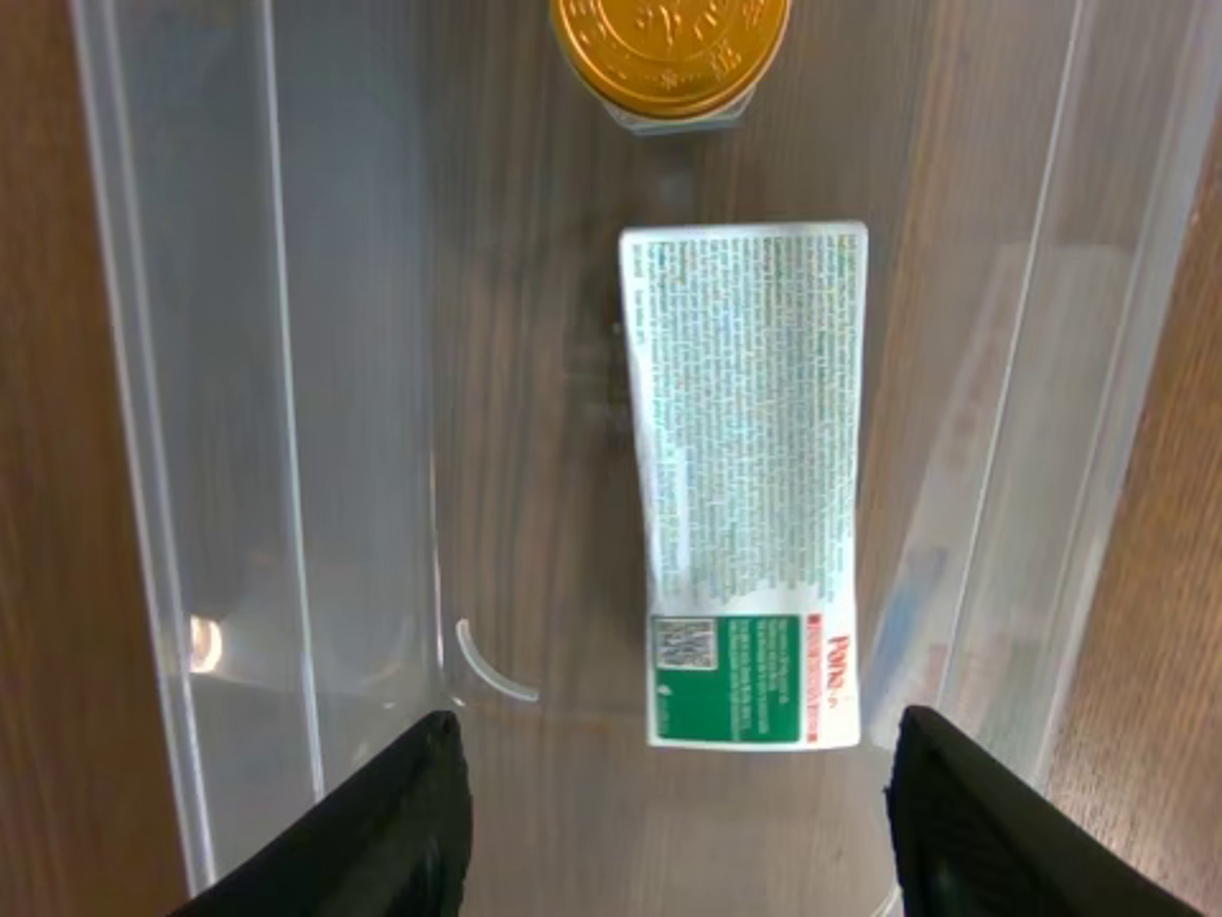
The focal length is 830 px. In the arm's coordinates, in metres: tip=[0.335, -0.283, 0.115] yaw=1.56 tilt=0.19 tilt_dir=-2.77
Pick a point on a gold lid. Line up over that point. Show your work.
Gold lid: pixel (670, 54)
Spot straight below the gripper: (713, 496)
Gap right in the picture ~ -0.007 m
Gap up in the picture ~ 0.085 m
Picture right, in the arm's axes = (cos(yaw), sin(yaw)) = (cos(1.56), sin(1.56)) = (0.011, 1.000)
Picture up, in the arm's axes = (-sin(yaw), cos(yaw)) = (-1.000, 0.011)
Move = gap right * picture right + gap up * picture up = -0.007 * (0.011, 1.000) + 0.085 * (-1.000, 0.011) = (-0.085, -0.006) m
New position = tip + move = (0.335, -0.283) + (-0.085, -0.006) = (0.250, -0.289) m
Distance to move = sqrt((-0.085)**2 + (-0.006)**2) = 0.085 m
Lined up before moving (within 0.02 m)? 0.085 >= 0.02, so no
